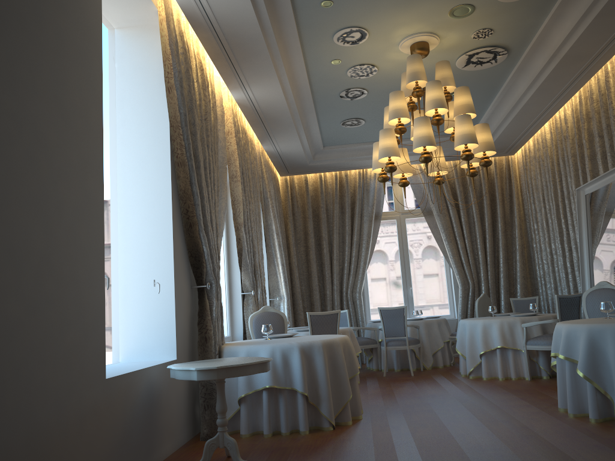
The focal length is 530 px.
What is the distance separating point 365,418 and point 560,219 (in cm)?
586

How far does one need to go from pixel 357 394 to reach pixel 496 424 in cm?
136

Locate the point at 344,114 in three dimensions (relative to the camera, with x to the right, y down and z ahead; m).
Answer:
(0.62, -1.94, 8.87)

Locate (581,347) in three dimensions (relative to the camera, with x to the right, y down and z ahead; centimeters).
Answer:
(244, 104, 473)

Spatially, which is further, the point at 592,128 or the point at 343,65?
the point at 592,128

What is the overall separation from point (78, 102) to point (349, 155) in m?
7.67

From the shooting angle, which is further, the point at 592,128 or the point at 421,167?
the point at 421,167

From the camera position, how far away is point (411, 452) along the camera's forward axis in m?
4.05

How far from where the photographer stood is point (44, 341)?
2836mm

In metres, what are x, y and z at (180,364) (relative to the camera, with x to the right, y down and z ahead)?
(-1.01, 1.07, 4.26)

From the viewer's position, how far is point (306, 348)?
510 cm

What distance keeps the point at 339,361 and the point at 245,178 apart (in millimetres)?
3477

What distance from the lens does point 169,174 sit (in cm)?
508

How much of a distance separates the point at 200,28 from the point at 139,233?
2203 mm

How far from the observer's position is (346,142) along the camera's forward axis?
10.4 meters

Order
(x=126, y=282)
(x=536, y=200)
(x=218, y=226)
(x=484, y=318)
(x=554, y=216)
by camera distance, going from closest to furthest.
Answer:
(x=126, y=282), (x=218, y=226), (x=484, y=318), (x=554, y=216), (x=536, y=200)

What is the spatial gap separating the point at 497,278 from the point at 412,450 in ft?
25.0

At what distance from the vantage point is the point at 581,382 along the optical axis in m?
4.88

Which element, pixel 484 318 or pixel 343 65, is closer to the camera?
pixel 343 65

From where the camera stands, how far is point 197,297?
561cm

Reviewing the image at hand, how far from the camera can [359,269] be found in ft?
36.1

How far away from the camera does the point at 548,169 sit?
964 cm

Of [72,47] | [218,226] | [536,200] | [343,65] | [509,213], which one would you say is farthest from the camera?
[509,213]
